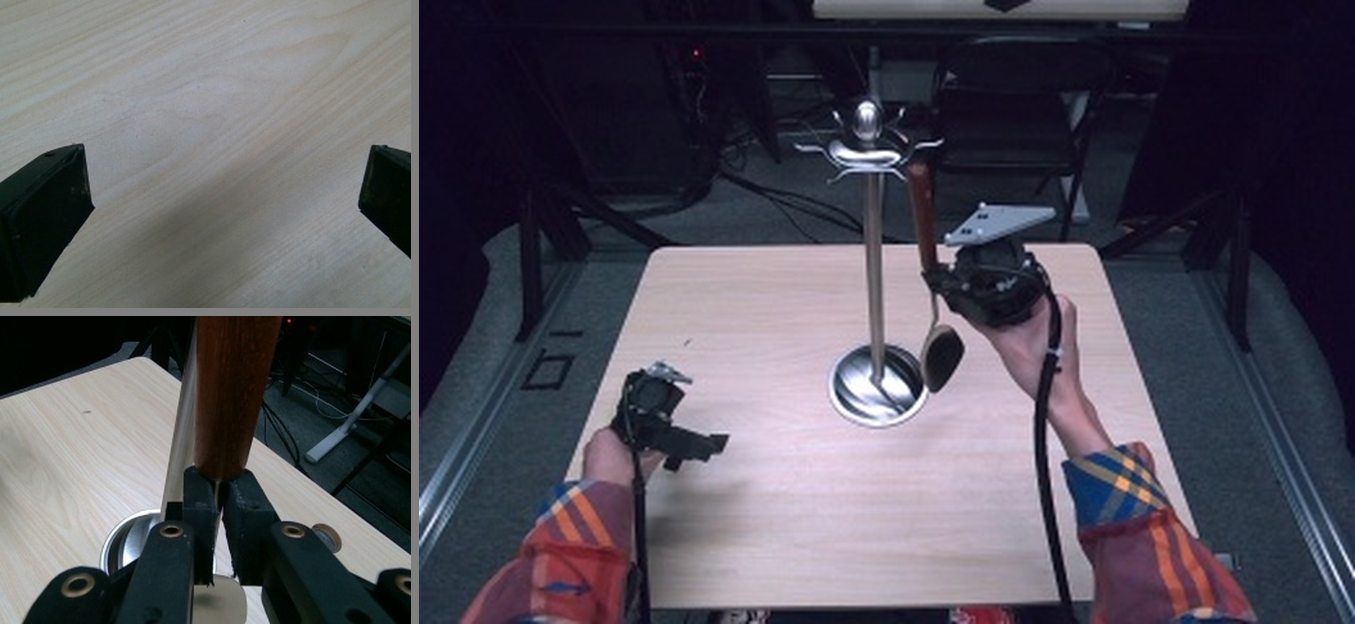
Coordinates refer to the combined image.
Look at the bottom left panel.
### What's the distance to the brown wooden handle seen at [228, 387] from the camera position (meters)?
0.072 m.

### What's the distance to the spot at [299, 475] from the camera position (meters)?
0.508 m.

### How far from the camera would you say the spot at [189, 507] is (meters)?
0.077 m.

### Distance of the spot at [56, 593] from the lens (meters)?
0.053 m.

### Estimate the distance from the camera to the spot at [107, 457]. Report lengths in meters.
0.448 m.

